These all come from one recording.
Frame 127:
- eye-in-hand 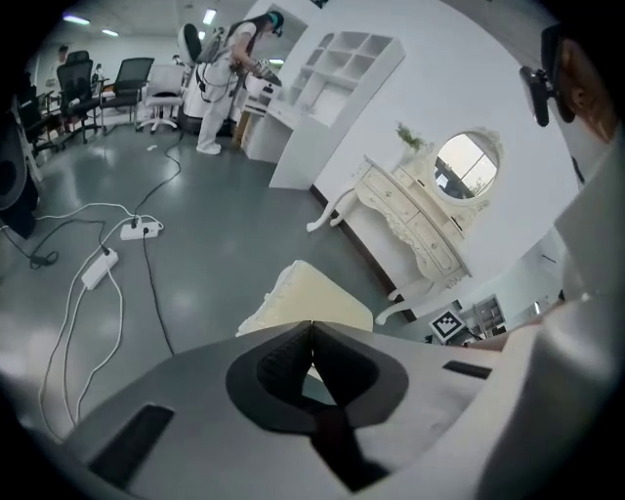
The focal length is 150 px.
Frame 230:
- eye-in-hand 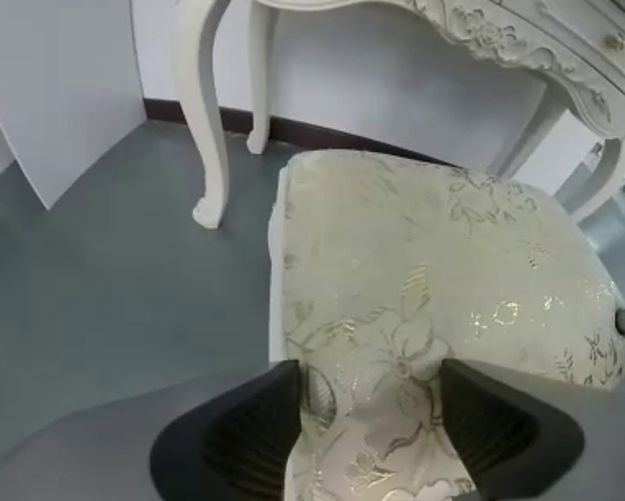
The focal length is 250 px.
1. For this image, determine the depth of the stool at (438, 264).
That's 11.5 centimeters.
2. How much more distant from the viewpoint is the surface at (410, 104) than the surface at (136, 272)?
The surface at (410, 104) is 10.2 centimeters farther back.
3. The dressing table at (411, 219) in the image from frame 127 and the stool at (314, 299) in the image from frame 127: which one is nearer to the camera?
The stool is closer.
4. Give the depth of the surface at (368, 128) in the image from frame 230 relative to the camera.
Close to 74.8 centimeters.
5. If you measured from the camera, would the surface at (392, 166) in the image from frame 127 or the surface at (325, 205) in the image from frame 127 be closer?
That's the surface at (392, 166) in the image from frame 127.
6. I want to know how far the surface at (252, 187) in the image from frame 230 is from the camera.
That's 73.7 centimeters.
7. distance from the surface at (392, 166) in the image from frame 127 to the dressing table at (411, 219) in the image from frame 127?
About 45.2 centimeters.
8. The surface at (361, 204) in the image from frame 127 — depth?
Estimated at 139.1 centimeters.
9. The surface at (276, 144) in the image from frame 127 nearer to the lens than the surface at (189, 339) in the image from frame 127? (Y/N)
N
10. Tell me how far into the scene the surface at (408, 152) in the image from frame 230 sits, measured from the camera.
77.0 centimeters or so.
